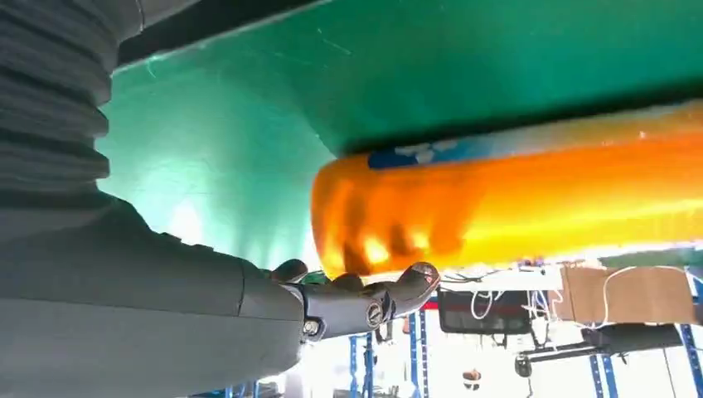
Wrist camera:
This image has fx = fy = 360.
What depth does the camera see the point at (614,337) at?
Maybe 0.75 meters.
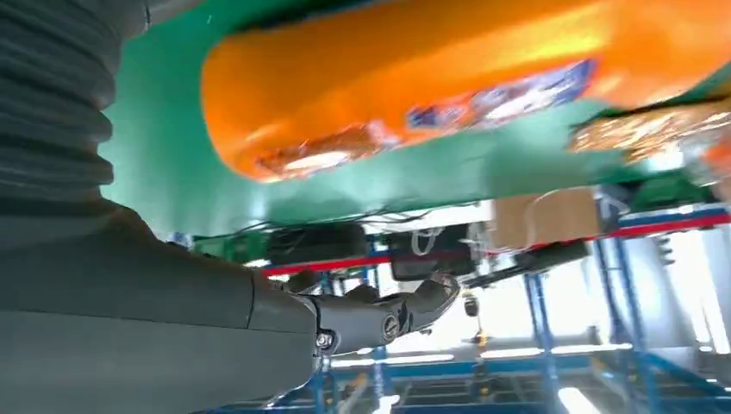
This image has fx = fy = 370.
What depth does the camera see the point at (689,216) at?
Maybe 2.09 meters.
